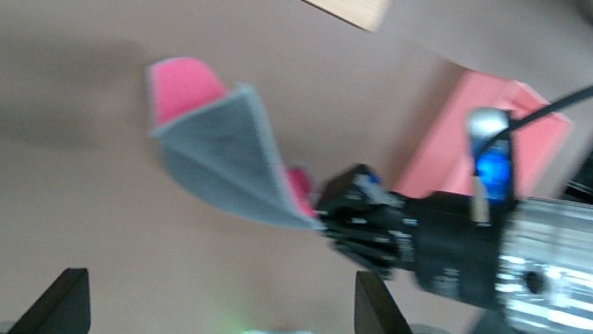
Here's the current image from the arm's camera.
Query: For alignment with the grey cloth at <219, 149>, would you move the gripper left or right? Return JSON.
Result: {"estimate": "left"}
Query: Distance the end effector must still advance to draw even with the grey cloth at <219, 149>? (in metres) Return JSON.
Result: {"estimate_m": 0.297}
